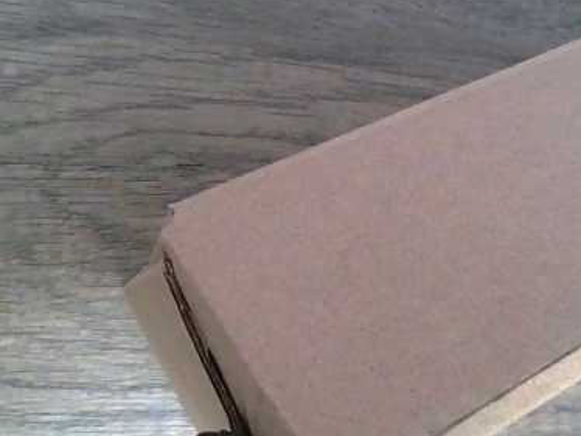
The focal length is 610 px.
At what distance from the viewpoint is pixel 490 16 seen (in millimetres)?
228

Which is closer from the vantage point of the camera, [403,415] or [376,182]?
[403,415]

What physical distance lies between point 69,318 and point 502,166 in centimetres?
12.6

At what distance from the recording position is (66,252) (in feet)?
0.562

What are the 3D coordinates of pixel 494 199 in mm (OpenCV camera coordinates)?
(31, -3, 94)

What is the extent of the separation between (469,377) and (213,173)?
0.418 feet

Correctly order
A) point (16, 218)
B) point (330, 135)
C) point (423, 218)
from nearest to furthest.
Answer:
point (423, 218)
point (16, 218)
point (330, 135)

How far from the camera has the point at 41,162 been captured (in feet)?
0.561

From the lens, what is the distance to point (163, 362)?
0.567ft

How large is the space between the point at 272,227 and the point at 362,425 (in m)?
0.033

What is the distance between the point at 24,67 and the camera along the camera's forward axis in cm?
17.1

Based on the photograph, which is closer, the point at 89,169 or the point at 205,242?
the point at 205,242

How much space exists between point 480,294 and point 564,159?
3.3cm

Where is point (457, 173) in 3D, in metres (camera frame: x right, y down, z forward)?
(0.026, -0.007, 0.099)

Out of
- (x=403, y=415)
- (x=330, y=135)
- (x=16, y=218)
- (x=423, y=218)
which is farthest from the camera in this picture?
(x=330, y=135)

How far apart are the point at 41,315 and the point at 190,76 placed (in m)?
0.084

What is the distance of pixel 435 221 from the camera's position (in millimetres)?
91

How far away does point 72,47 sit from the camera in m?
0.176

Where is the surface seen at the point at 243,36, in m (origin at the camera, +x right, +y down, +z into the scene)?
(-0.015, -0.057, 0.195)

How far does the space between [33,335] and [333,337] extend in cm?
11.9

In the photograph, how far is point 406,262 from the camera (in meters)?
0.086

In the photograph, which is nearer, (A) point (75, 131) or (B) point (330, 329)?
(B) point (330, 329)

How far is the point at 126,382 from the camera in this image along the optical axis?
6.87 inches
